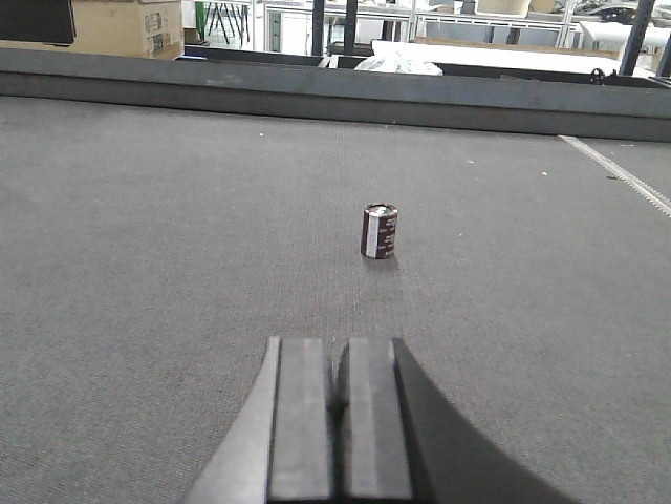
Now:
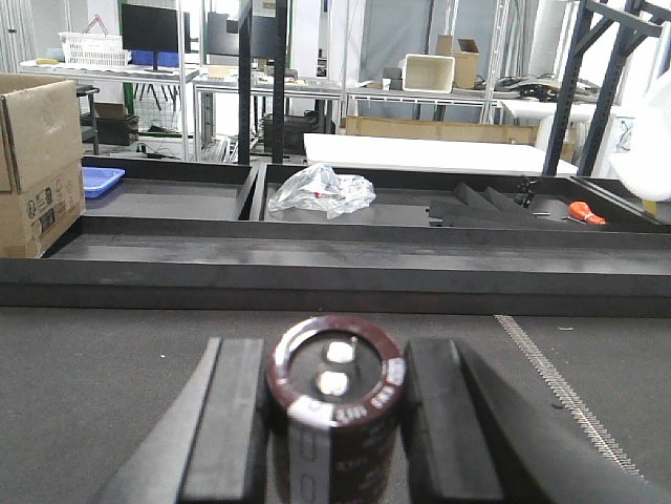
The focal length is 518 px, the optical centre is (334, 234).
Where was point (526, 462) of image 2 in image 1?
on the gripper
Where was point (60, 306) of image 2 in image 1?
[172, 106]
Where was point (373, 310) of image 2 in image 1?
[443, 125]
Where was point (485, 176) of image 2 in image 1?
[558, 73]
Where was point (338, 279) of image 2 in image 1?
[412, 91]
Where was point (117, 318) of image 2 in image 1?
[220, 116]
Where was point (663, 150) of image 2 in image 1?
out of view
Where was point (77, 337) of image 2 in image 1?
[189, 122]
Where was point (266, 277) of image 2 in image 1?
[348, 86]
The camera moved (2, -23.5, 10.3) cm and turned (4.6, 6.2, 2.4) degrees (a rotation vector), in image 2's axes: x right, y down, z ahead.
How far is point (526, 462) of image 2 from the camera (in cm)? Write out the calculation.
Same point in image 1: it moves with the camera, so can't triangulate
Estimated depth ≈ 7.6 cm
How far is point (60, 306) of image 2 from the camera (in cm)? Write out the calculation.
Same point in image 1: (172, 106)
Lens distortion: small
Corrected for the turn = (172, 106) rotated by (-4.6, -6.2, -2.4) degrees = (107, 153)
Parallax in y = 153 - 306 = -153 px
Pixels from centre = 153 - 234 = -81 px
Depth = (focal length * move down - pixels from centre * move ahead) / parallax = (518 * (-23.5) - (-81) * 10.3) / (-153) = (-12173 - (-834.3)) / (-153) = -11338.7 / (-153) = 74.1 cm
